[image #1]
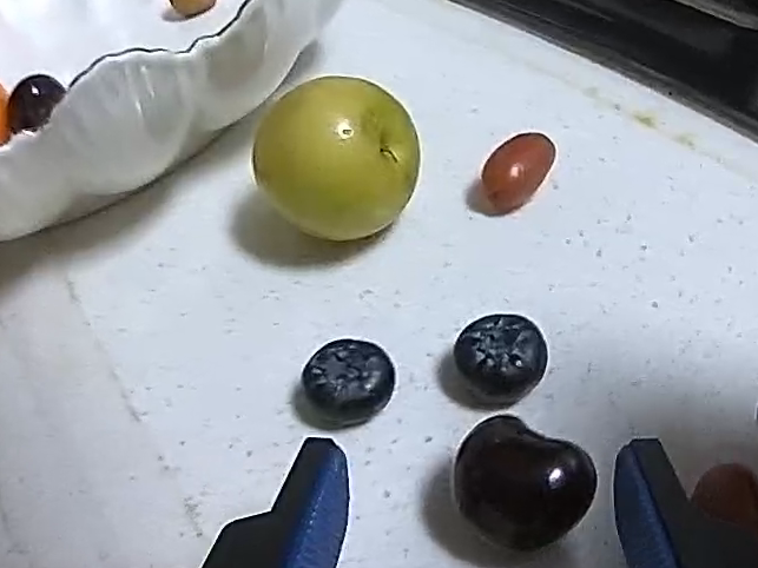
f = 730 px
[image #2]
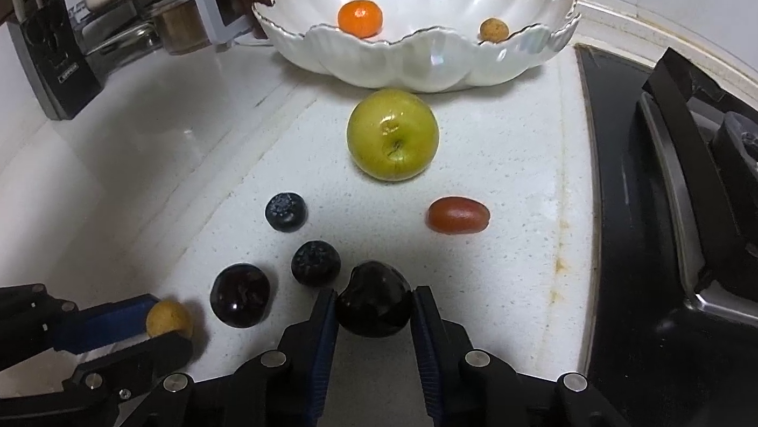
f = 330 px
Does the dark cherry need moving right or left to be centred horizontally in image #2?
right
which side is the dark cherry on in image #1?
right
